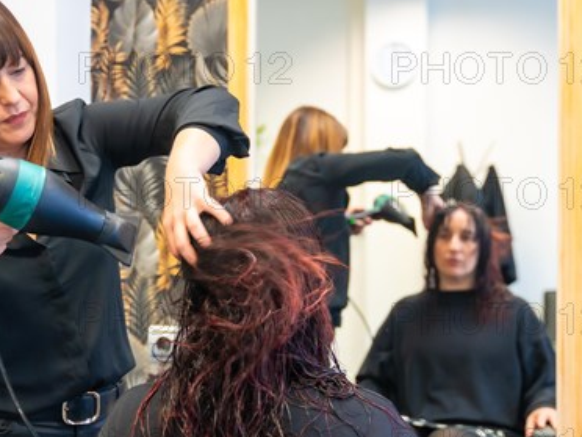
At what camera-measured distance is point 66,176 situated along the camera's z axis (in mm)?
1594

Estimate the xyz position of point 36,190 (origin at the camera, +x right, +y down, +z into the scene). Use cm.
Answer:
(-34, -4, 119)

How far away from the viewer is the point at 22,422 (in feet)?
5.09

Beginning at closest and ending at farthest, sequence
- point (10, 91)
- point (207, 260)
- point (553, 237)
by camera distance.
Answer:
point (207, 260)
point (10, 91)
point (553, 237)

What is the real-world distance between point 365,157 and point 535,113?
0.43 meters

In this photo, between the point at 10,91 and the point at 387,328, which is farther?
the point at 387,328

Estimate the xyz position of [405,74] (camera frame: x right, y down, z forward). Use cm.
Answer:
(29, -37, 231)

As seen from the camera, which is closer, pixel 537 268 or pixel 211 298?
pixel 211 298

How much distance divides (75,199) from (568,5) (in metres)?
1.46

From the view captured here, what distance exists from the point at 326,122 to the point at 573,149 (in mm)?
619

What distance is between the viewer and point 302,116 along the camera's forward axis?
241cm

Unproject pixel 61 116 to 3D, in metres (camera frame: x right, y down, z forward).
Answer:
(-0.43, -0.19, 1.65)

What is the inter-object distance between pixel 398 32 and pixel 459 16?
0.15m

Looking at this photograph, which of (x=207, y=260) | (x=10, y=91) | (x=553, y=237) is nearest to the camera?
(x=207, y=260)

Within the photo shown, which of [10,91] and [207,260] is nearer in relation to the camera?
[207,260]

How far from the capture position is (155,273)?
2.59 meters

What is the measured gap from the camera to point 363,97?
2.35m

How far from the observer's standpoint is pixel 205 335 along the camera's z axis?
1167mm

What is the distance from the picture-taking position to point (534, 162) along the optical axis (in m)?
2.25

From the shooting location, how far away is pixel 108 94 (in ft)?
8.66

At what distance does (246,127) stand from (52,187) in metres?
1.27

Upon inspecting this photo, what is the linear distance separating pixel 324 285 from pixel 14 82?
0.71m

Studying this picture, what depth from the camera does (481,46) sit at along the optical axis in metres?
2.29
